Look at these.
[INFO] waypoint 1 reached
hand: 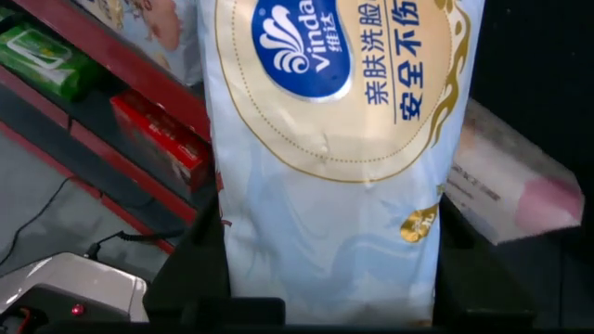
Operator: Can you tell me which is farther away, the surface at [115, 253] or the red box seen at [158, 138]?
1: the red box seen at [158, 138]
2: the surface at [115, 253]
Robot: 2
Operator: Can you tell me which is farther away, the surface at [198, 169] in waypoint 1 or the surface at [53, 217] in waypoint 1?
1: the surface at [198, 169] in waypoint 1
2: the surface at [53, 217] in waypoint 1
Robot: 2
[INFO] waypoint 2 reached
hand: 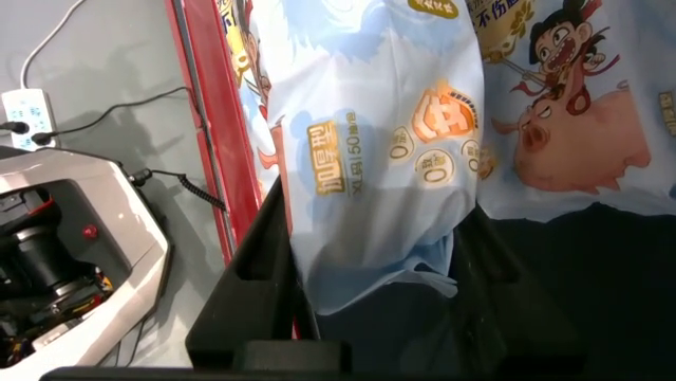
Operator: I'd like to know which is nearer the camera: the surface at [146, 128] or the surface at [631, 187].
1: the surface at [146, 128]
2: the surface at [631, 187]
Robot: 2
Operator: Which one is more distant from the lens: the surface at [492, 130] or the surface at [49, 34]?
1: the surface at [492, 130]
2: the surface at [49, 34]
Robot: 2
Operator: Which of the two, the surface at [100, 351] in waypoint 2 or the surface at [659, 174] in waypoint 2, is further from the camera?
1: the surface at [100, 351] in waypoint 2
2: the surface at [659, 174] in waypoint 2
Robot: 1
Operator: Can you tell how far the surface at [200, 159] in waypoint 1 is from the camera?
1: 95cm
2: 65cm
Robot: 2
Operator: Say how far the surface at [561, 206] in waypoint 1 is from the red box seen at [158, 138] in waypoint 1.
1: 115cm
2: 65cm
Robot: 2
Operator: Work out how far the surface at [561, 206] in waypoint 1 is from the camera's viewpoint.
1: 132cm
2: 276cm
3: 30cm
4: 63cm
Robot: 3
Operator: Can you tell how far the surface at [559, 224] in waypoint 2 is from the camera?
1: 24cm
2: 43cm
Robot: 1
